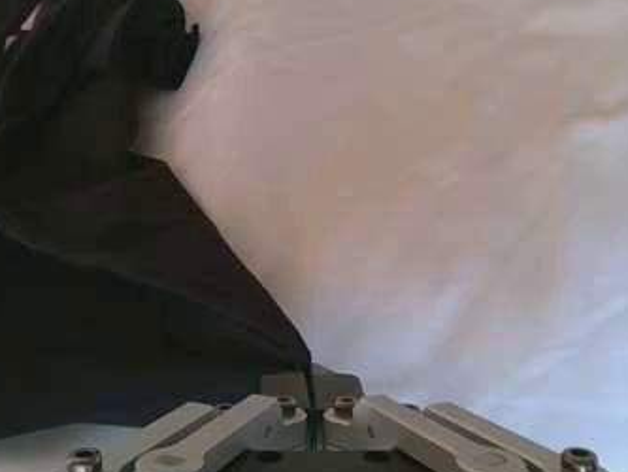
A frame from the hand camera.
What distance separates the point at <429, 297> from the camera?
Somewhere near 28.4 cm.

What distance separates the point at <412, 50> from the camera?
Somewhere near 38.0 cm.

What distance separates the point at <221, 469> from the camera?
Somewhere near 14.1 cm.

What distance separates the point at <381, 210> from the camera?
Somewhere near 32.0 cm.

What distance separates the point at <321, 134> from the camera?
Somewhere near 36.4 cm.

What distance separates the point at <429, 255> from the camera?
Somewhere near 29.6 cm.

